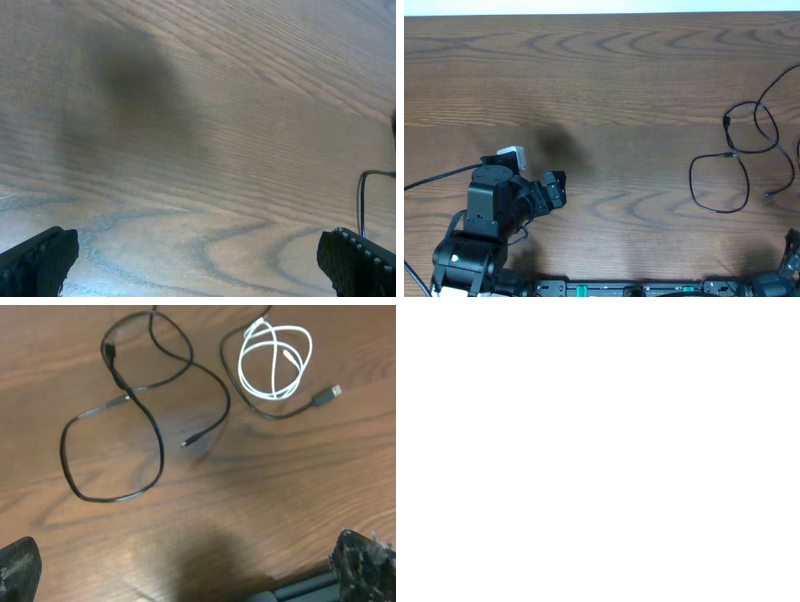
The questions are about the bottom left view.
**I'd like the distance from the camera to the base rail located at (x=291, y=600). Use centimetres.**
Maybe 32.7 centimetres.

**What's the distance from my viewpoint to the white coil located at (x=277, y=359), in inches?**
Estimated at 17.6 inches.

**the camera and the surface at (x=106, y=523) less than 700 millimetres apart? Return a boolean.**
true

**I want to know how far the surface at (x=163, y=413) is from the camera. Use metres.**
0.425 metres from the camera.

